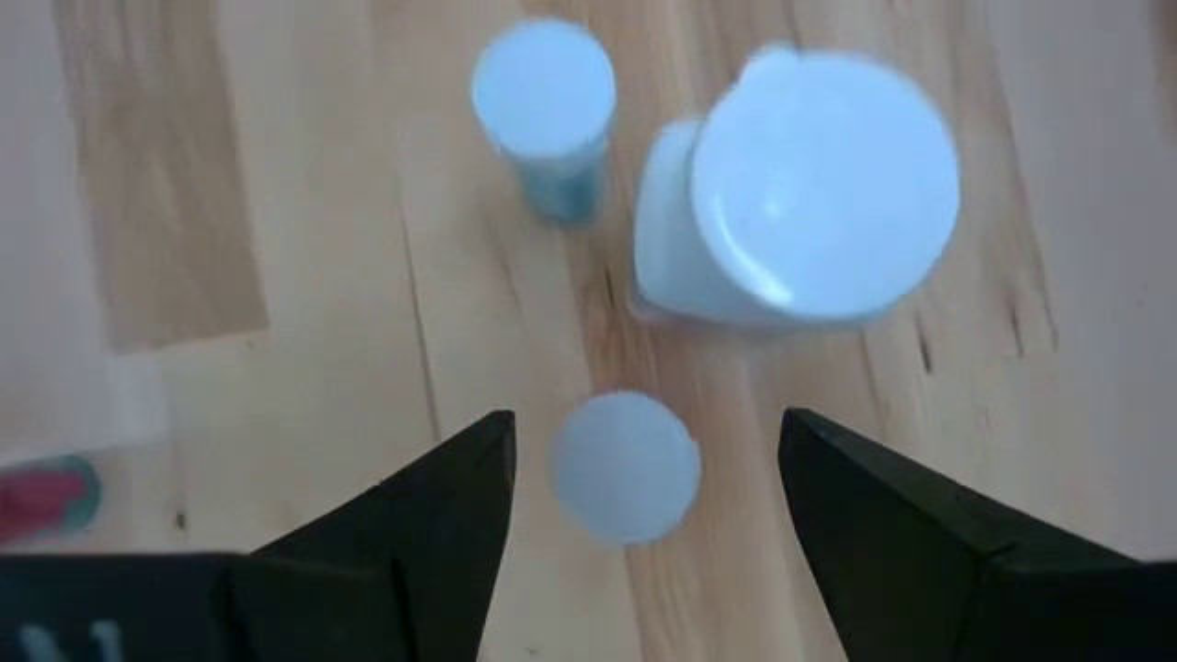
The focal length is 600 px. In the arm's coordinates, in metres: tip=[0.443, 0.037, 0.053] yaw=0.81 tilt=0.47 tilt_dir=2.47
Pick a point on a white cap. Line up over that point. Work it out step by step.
White cap: at (628, 467)
Where the gripper would land: (657, 436)
Gap right in the image ≈ -0.006 m
Gap up in the image ≈ -0.006 m
Image right, in the arm's axes = (cos(yaw), sin(yaw)) = (cos(0.81), sin(0.81)) = (0.689, 0.724)
Image up, in the arm's axes = (-sin(yaw), cos(yaw)) = (-0.724, 0.689)
Move = gap right · image right + gap up · image up = -0.006 · (0.689, 0.724) + (-0.006) · (-0.724, 0.689) = (0.000, -0.008) m
Target = tip + move = (0.443, 0.037) + (0.000, -0.008) = (0.443, 0.029) m
Length of the move = √(0.000² + (-0.008)²) = 0.008 m
Lined up before moving (within 0.02 m)? 0.008 < 0.02, so yes
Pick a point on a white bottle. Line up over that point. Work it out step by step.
White bottle: at (799, 201)
Where the gripper would land: (657, 436)
Gap right in the image ≈ 0.019 m
Gap up in the image ≈ 0.034 m
Image right, in the arm's axes = (cos(yaw), sin(yaw)) = (cos(0.81), sin(0.81)) = (0.689, 0.724)
Image up, in the arm's axes = (-sin(yaw), cos(yaw)) = (-0.724, 0.689)
Move = gap right · image right + gap up · image up = 0.019 · (0.689, 0.724) + 0.034 · (-0.724, 0.689) = (-0.012, 0.037) m
Target = tip + move = (0.443, 0.037) + (-0.012, 0.037) = (0.431, 0.074) m
Length of the move = √((-0.012)² + 0.037²) = 0.039 m
Lined up before moving (within 0.02 m)? 0.039 ≥ 0.02, so no
